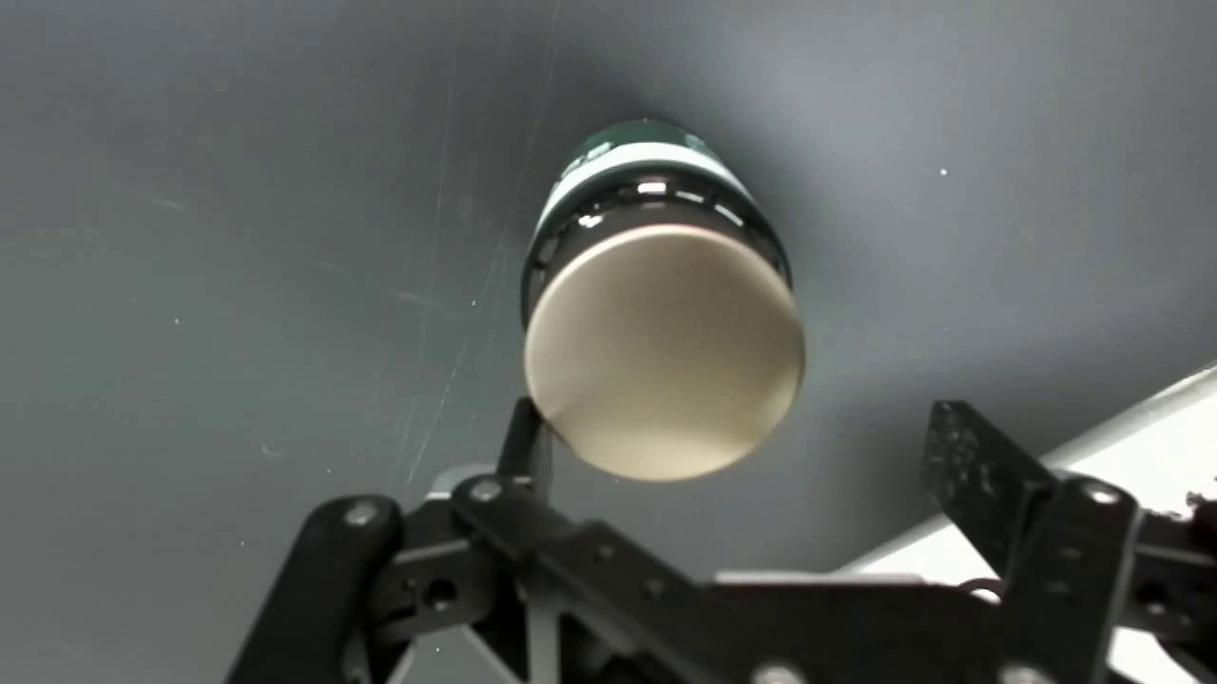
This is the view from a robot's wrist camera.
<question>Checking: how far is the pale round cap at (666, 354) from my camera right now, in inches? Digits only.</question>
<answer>5.5</answer>
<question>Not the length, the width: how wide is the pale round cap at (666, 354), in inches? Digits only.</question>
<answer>2.2</answer>
